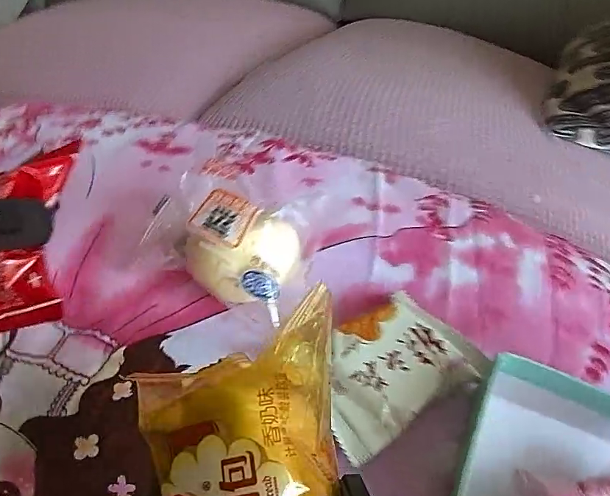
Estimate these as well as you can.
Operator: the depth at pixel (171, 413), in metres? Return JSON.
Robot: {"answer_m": 0.090}
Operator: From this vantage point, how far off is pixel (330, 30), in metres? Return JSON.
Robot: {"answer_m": 0.800}
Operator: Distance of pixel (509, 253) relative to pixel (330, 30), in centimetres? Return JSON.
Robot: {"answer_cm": 67.1}
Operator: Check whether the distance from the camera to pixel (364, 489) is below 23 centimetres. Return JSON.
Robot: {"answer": true}
